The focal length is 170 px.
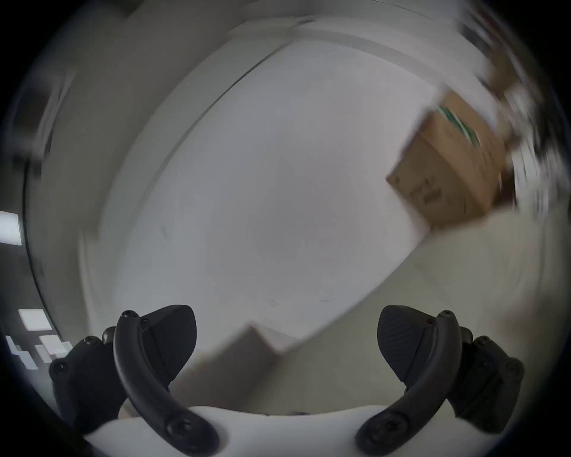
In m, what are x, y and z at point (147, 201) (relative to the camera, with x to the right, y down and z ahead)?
(-2.091, -0.424, 1.978)

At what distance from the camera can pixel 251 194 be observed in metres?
1.394

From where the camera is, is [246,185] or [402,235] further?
[246,185]

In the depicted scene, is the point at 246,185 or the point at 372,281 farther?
the point at 246,185

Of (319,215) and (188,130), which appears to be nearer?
(319,215)

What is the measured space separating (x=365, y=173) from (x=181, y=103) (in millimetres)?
2553

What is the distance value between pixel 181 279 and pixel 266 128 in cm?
178.1

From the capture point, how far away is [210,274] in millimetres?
1462

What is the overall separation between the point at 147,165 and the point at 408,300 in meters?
3.215

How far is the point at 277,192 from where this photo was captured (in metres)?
1.321

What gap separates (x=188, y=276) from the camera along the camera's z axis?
1552mm

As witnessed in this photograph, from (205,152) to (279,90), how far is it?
41.61 inches

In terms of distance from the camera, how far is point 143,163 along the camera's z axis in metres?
1.865

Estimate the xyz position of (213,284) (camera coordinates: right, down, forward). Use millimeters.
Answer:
(-679, 521, 1442)

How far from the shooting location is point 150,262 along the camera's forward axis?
1817 millimetres

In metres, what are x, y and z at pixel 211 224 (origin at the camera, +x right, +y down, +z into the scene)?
(-0.701, -0.043, 1.503)

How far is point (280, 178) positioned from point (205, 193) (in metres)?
0.818

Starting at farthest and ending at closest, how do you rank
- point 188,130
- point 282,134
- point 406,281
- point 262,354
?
point 188,130
point 282,134
point 262,354
point 406,281

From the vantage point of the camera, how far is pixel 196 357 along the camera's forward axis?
4.516 feet

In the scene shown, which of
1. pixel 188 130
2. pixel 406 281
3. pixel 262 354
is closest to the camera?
pixel 406 281

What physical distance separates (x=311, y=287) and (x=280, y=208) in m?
0.640

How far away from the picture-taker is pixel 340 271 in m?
1.132

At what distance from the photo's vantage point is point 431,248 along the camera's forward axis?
73.3cm
